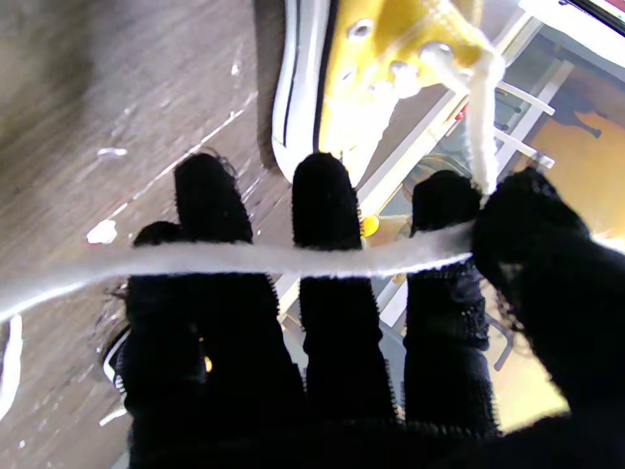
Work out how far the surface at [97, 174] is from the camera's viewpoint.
Its depth is about 13.2 centimeters.

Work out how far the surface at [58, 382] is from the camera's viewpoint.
Its depth is about 20.7 centimeters.

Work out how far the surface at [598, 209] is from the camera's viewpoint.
Its depth is about 63.5 centimeters.

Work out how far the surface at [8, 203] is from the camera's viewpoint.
Its depth is about 10.9 centimeters.

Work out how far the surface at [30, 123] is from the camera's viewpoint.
Its depth is about 9.9 centimeters.

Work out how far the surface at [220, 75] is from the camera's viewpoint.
Its depth is about 15.3 centimeters.

